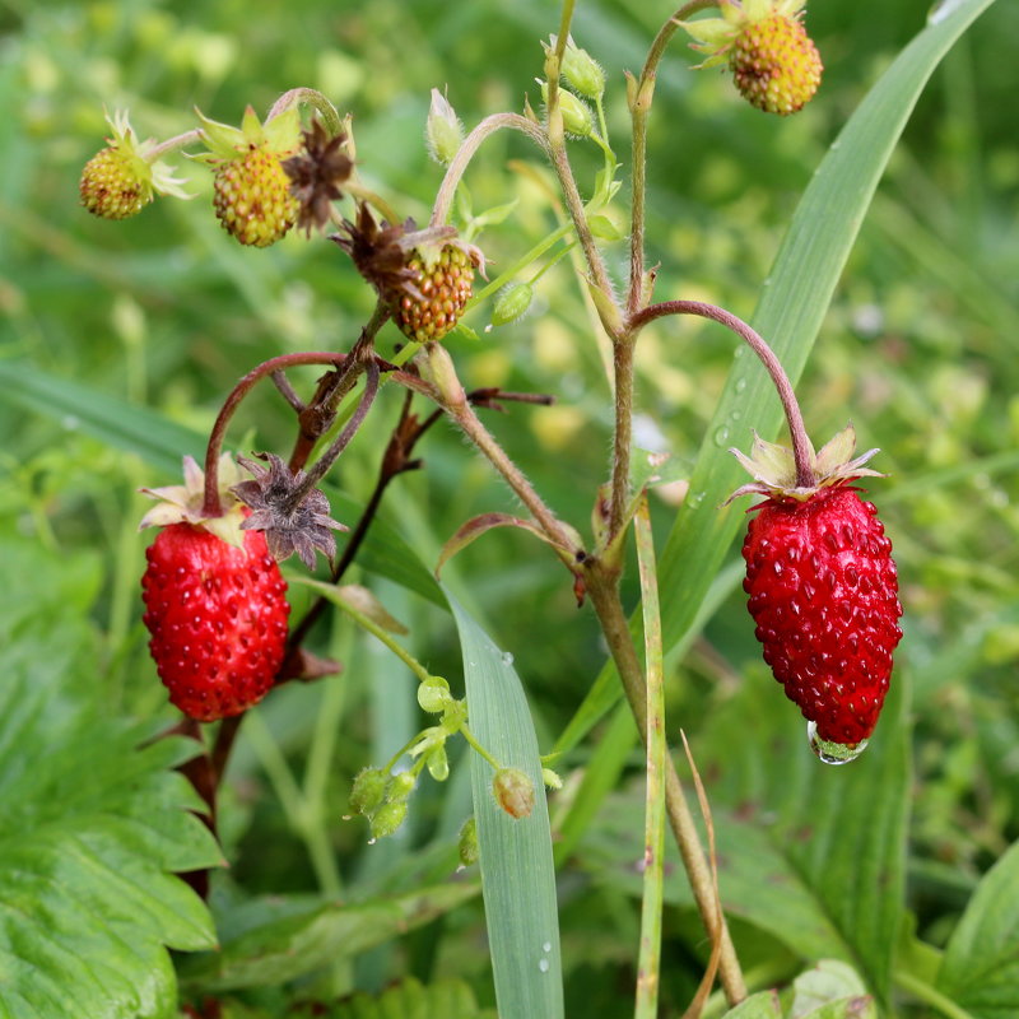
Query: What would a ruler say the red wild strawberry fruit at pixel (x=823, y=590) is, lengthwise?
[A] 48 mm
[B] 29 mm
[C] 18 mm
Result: [C] 18 mm
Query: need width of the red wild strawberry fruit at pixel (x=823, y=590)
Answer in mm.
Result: 8 mm
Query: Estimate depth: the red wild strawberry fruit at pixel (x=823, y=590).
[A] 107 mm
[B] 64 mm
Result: [A] 107 mm
